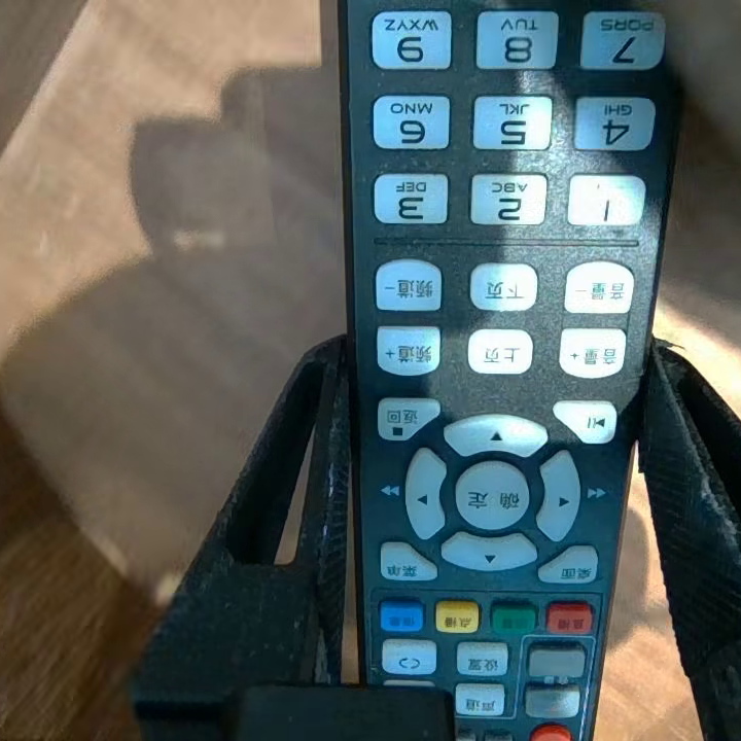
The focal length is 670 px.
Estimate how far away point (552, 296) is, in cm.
10.0
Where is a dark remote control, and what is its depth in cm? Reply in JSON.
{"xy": [504, 206], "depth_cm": 9.6}
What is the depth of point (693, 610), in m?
0.084
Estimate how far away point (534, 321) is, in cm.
10.1
